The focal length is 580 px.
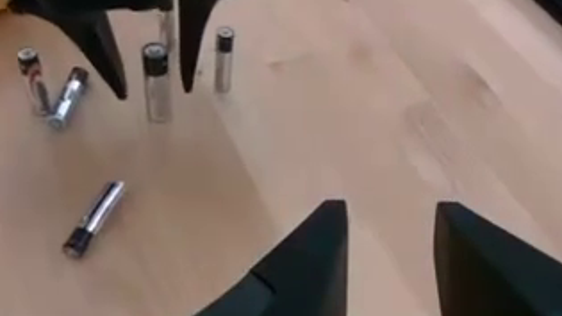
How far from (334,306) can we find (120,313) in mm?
218

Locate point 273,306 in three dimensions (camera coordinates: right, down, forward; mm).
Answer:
(-1, 17, 67)

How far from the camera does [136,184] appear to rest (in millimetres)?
320

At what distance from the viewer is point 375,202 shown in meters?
0.328

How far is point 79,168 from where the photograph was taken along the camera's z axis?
32.3 cm

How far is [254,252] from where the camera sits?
0.985 feet

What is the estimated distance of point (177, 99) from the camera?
0.362 m

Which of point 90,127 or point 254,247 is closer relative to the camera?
point 254,247

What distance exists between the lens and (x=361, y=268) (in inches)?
11.84

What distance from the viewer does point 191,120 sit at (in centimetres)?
35.1

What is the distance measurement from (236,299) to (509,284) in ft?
0.109

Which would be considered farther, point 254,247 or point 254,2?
point 254,2

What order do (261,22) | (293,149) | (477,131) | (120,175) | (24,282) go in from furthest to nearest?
1. (261,22)
2. (477,131)
3. (293,149)
4. (120,175)
5. (24,282)

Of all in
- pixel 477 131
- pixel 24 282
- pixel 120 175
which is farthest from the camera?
pixel 477 131

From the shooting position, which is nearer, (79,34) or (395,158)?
(79,34)

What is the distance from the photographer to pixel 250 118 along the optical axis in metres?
0.357

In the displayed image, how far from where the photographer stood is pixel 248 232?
0.308m

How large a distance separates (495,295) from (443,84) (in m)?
0.340

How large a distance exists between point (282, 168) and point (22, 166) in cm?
13.8

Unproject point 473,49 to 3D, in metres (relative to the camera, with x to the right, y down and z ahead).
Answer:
(0.147, -0.083, 0.425)

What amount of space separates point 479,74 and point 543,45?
7.5 centimetres

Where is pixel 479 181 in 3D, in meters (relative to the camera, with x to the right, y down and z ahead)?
(0.120, 0.014, 0.344)

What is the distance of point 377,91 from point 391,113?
0.066 ft
